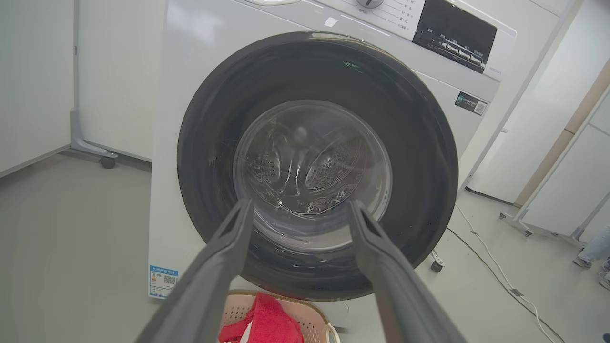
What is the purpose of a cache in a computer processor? A cache keeps frequently used data close to the processor so that it can be accessed more quickly.
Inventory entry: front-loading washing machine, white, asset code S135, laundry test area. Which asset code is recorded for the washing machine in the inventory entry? Asset code S135
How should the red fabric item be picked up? Pinch a raised fold of the fabric gently and lift it straight up so that it does not snag.
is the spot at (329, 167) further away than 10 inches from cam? Yes.
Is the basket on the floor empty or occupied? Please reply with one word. Occupied
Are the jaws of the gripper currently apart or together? Apart; the gripper is open.
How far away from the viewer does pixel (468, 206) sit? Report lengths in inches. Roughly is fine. 99 inches.
